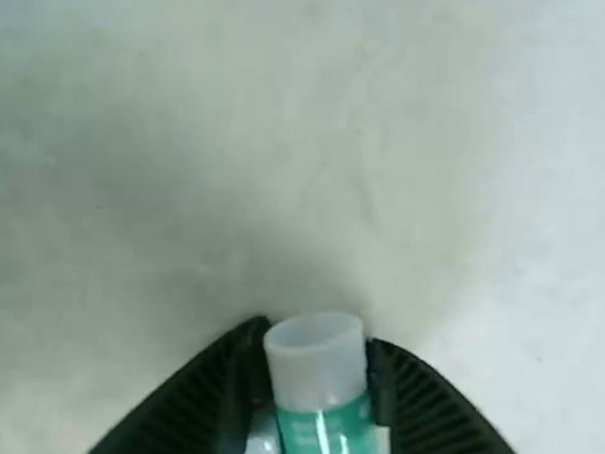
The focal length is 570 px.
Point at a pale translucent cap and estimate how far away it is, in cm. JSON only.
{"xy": [316, 350], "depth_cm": 11.1}
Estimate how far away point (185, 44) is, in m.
0.118
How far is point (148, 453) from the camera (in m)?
0.087
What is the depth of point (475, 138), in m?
0.134
